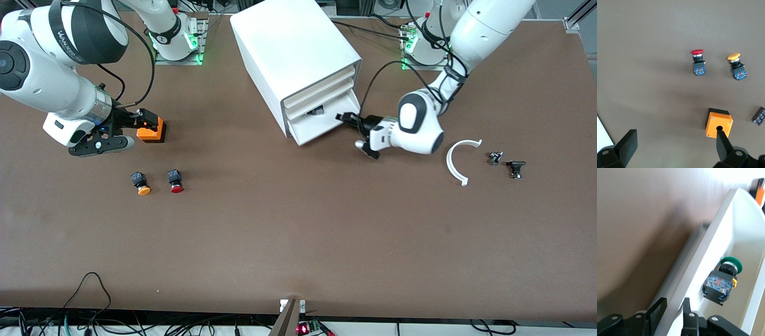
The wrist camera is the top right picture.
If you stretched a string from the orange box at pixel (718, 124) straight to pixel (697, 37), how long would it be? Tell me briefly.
My estimate is 0.29 meters.
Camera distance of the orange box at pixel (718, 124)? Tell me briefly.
It's roughly 0.43 meters from the lens.
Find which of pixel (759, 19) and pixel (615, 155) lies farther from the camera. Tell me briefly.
Pixel (759, 19) is the farther one.
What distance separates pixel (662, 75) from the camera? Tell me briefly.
The depth is 0.46 meters.
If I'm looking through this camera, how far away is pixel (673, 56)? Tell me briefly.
Approximately 0.44 meters.
